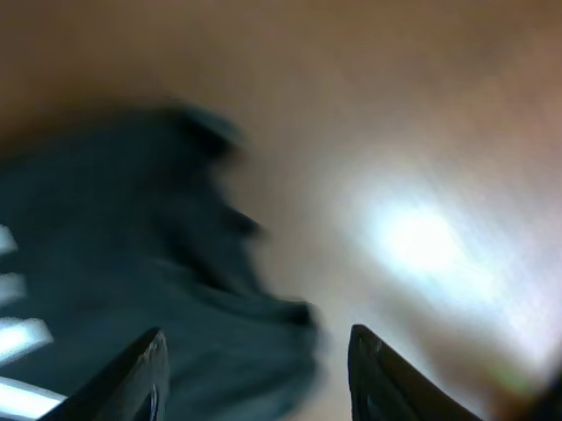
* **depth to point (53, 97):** 9 inches
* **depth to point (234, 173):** 11 inches
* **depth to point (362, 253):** 12 inches
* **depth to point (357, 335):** 3 inches
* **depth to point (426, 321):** 13 inches
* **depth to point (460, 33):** 14 inches
